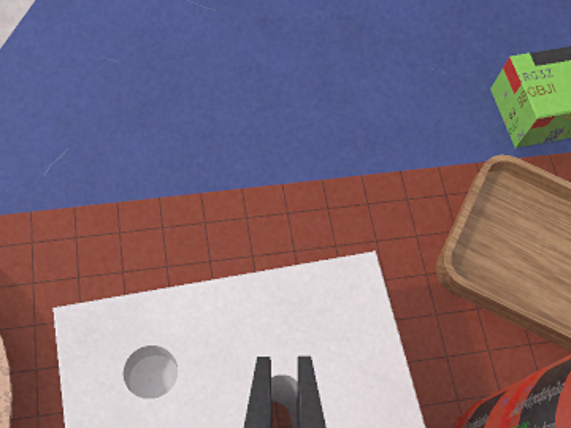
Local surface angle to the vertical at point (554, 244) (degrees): 90°
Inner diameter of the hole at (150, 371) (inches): 0.7 inches
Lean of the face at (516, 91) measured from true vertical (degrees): 1°
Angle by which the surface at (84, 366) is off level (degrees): 0°
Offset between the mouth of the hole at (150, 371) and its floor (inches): 0.5 inches
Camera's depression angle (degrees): 64°
